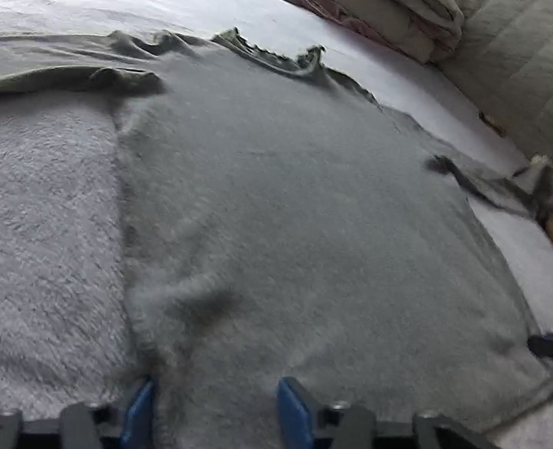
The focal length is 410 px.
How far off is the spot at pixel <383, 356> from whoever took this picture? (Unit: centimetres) 20.7 centimetres
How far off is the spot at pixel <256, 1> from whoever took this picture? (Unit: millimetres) 770 millimetres
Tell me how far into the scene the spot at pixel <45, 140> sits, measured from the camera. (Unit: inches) 8.5 inches
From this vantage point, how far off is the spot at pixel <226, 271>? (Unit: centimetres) 19.9 centimetres
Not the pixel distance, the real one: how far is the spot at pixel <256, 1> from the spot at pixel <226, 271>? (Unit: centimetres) 75.6 centimetres
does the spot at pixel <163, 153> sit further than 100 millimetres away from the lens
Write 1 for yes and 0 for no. 1
